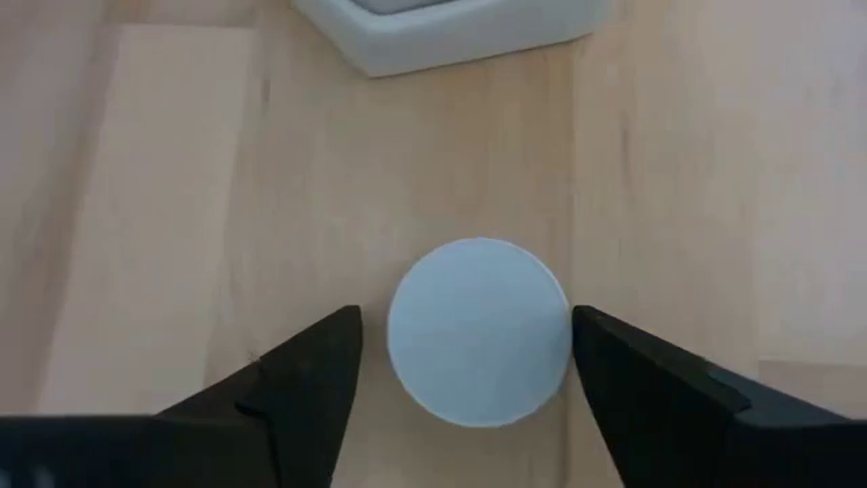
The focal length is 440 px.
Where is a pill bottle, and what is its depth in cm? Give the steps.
Pixel: (478, 331)
Opposite edges: (478, 237), (478, 427)
Span in the image = 427 - 237 = 190 px
Physical span ≈ 4.6 cm
Depth = focal length × physical span / span in the image = 440 × 4.6 / 190 = 10.7 cm
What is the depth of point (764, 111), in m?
0.121
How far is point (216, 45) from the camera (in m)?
0.128
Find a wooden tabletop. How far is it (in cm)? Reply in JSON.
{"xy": [164, 204], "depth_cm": 12.0}
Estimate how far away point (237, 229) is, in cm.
11.9
